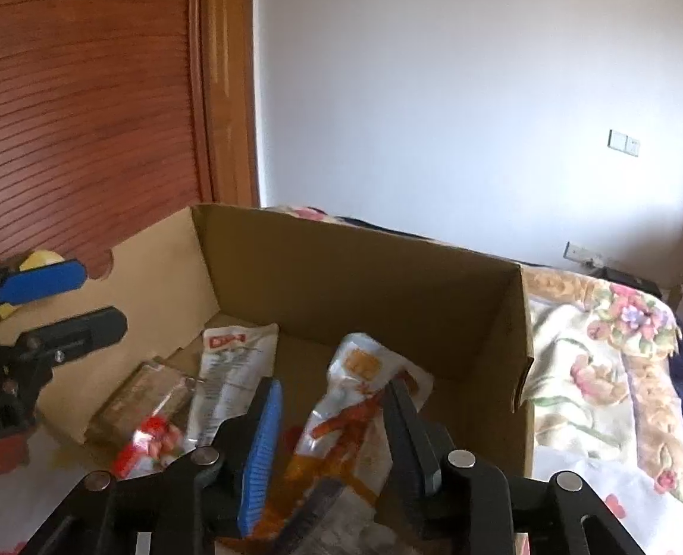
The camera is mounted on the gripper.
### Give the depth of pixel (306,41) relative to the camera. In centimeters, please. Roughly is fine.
162 cm

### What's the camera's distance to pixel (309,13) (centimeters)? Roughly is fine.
153 cm

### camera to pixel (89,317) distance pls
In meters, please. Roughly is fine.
0.13 m

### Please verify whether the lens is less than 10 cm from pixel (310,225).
no

